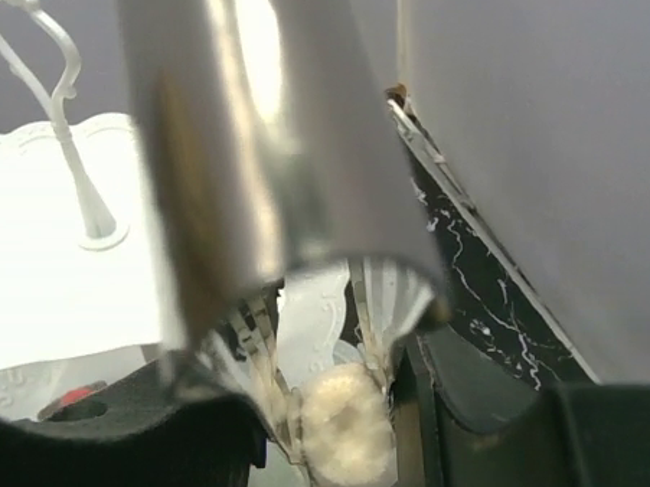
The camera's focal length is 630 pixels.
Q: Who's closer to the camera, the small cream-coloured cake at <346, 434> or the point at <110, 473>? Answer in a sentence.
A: The point at <110, 473> is closer to the camera.
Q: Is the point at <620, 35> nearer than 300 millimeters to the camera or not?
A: no
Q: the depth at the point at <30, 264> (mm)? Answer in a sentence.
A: It's about 263 millimeters away.
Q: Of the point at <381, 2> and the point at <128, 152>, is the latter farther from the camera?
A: no
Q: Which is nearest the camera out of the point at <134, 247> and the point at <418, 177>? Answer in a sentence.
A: The point at <134, 247> is closest.
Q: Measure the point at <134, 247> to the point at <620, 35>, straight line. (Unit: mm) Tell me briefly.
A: Best guess: 323 millimeters.
